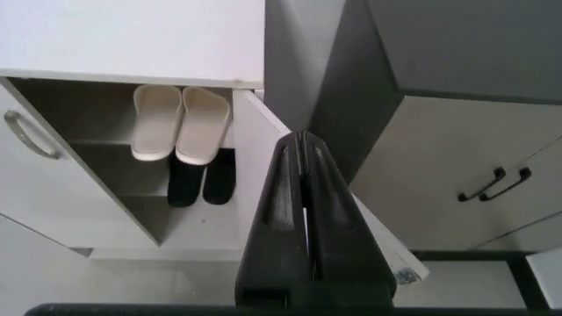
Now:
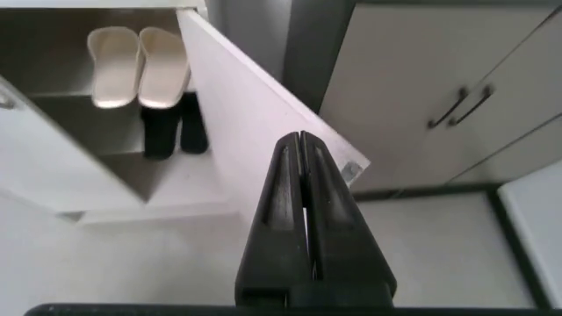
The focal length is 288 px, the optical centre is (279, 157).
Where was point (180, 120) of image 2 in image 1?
[205, 170]
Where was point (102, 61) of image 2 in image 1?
[144, 113]
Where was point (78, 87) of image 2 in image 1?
[118, 136]
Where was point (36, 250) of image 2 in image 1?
[42, 283]
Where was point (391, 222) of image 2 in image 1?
[408, 284]
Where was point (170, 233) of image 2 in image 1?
[180, 276]
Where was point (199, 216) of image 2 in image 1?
[211, 261]
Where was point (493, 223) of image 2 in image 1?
[519, 296]
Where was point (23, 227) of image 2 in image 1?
[33, 257]
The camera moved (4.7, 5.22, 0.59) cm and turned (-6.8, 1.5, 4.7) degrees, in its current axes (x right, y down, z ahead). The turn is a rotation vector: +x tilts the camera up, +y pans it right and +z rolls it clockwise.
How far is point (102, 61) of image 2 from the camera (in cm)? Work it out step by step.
In image 1: (144, 113)
Lens distortion: small
With the camera's turn undone = (144, 113) rotated by (6.8, -1.5, -4.7) degrees = (127, 89)
Disparity in y = 89 - 61 = 28 px
Pixels from centre = 89 - 157 = -68 px
Depth = (focal length * move down - pixels from centre * move ahead) / disparity = (288 * 5.22 - (-68) * 0.59) / 28 = (1503.36 - (-40.12)) / 28 = 1543.48 / 28 = 55.1 cm
